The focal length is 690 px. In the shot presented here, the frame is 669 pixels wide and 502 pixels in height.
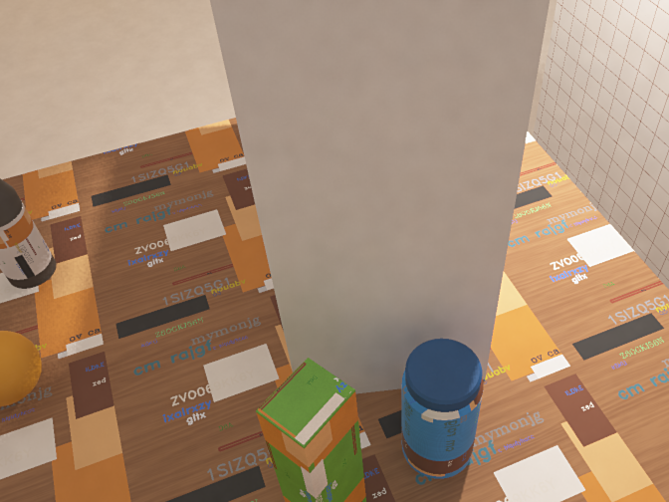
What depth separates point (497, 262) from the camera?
0.50 meters

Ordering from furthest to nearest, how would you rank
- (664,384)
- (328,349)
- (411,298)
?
1. (664,384)
2. (328,349)
3. (411,298)

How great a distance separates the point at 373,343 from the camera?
0.57 metres

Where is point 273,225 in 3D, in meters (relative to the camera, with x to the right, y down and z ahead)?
(-0.040, -0.017, 0.457)

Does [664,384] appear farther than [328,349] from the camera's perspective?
Yes

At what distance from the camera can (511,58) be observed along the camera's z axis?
0.37 m

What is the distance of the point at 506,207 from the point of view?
460 mm

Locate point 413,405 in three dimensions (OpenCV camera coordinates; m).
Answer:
(0.057, 0.112, 0.495)

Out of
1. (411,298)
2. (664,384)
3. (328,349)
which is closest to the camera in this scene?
(411,298)

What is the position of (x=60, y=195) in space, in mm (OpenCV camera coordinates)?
(-321, -65, 833)

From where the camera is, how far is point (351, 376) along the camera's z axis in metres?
0.60

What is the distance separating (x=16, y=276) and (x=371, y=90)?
0.50m

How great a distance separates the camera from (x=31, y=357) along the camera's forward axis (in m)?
0.63

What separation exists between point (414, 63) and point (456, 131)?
0.06 metres

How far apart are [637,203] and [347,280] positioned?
0.60 m

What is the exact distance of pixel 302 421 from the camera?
1.338ft

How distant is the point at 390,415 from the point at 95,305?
32.5 centimetres

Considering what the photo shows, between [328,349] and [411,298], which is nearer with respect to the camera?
[411,298]

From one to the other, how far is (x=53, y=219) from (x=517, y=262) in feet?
1.71

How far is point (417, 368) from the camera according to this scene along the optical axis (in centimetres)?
49.4

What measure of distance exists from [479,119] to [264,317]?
35.7 centimetres

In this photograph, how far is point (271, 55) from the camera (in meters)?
0.36
